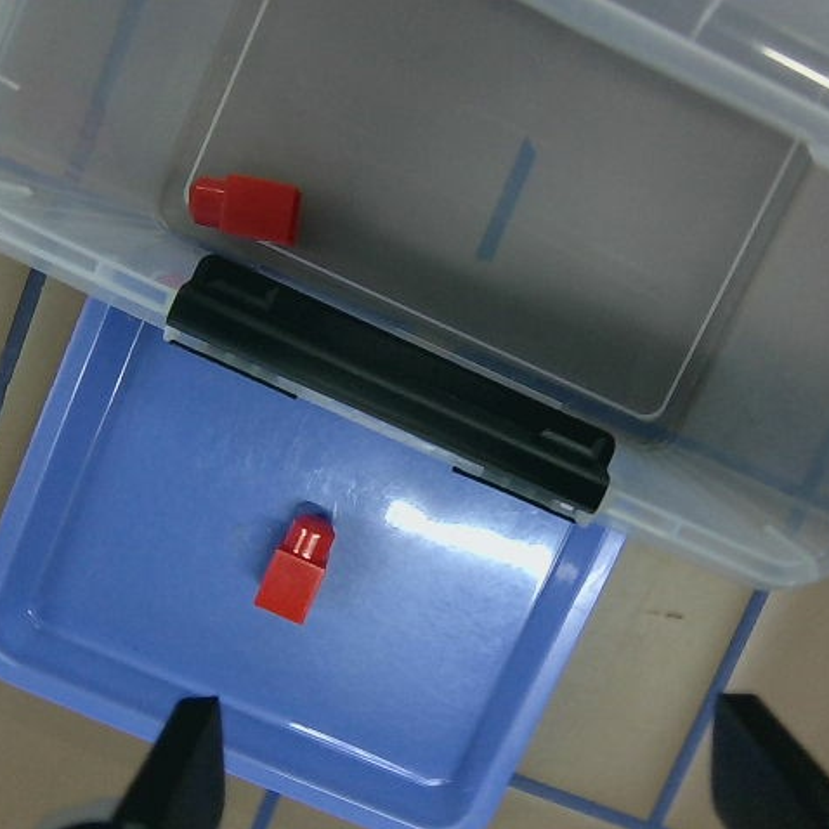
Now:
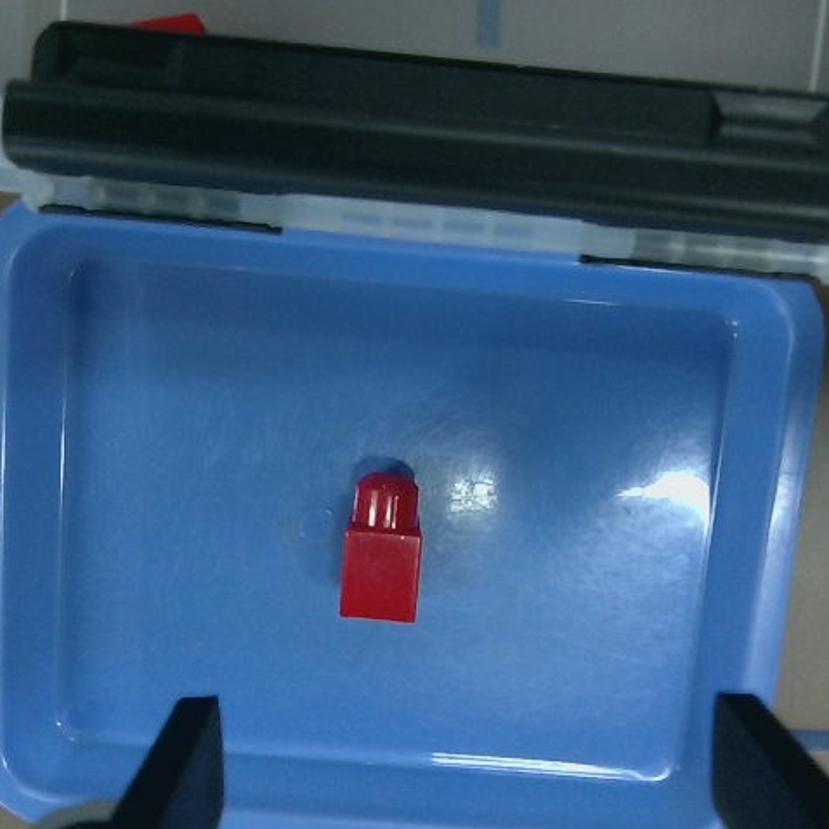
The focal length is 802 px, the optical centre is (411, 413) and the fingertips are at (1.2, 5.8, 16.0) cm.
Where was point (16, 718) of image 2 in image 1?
[5, 602]
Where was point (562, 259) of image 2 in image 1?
[442, 464]
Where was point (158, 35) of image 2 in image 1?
[265, 279]
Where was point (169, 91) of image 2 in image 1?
[264, 318]
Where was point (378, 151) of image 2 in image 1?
[361, 386]
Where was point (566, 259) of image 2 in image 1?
[444, 465]
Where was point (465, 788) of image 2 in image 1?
[300, 750]
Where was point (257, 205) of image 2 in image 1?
[287, 384]
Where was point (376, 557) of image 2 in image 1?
[290, 573]
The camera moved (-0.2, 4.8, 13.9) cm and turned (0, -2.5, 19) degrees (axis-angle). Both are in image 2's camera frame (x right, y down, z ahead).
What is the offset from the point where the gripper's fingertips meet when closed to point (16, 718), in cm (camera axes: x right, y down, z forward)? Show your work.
In image 1: (5, 602)
Lens distortion: small
With the camera's turn undone = (5, 602) rotated by (0, 2.5, -19) degrees = (129, 712)
Disparity in x = 129 - 16 = 113 px
Pixels from centre = 129 - 411 = -282 px
Depth = (focal length * move right - pixels from centre * move ahead) / disparity = (802 * (-0.2) - (-282) * 13.9) / 113 = (-160.4 - (-3919.8)) / 113 = 3759.4 / 113 = 33.3 cm
Right of the camera = (x - centre x) * depth / focal length = (16 - 411) * 33.3 / 802 = -16.4 cm
Down from the camera = (y - centre y) * depth / focal length = (718 - 413) * 33.3 / 802 = 12.7 cm
From the fingertips = (right, down, depth) - fingertips = (-16.4, 12.7, 33.3) - (1.2, 5.8, 16.0) = (-17.6, 6.9, 17.3) cm
Between the fingers? no
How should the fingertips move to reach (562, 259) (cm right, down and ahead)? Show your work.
In image 1: (442, 464)
Lens distortion: small
With the camera's turn undone = (442, 464) rotated by (0, 2.5, -19) degrees = (491, 445)
Disparity in y = 445 - 259 = 186 px
Pixels from centre = 445 - 413 = 32 px
Depth = (focal length * move down - pixels from centre * move ahead) / disparity = (802 * 4.8 - 32 * 13.9) / 186 = (3849.6 - 444.8) / 186 = 3404.8 / 186 = 18.3 cm
Right of the camera = (x - centre x) * depth / focal length = (562 - 411) * 18.3 / 802 = 3.4 cm
Down from the camera = (y - centre y) * depth / focal length = (259 - 413) * 18.3 / 802 = -3.5 cm
From the fingertips = (right, down, depth) - fingertips = (3.4, -3.5, 18.3) - (1.2, 5.8, 16.0) = (2.2, -9.3, 2.3) cm
Between the fingers? no
